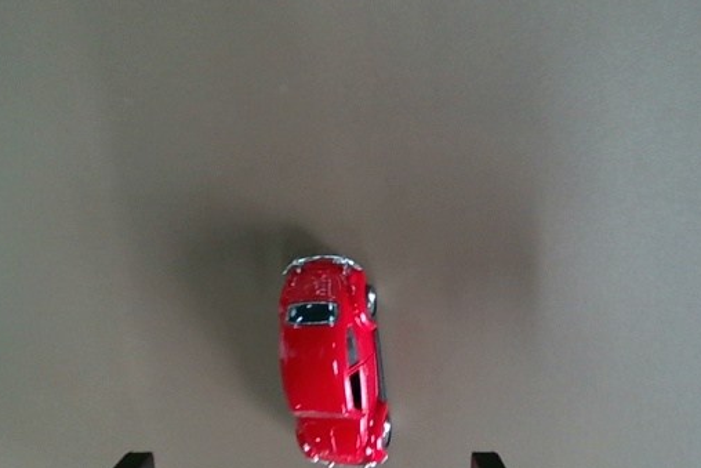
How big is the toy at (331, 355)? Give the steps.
True span ≈ 10.4 cm
Endpoints: (320, 255), (343, 464)
Span in pixels = √((343 - 320)² + (464 - 255)²) = 210 px
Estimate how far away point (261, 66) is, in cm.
25.7
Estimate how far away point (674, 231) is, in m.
0.22
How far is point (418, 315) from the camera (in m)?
0.26
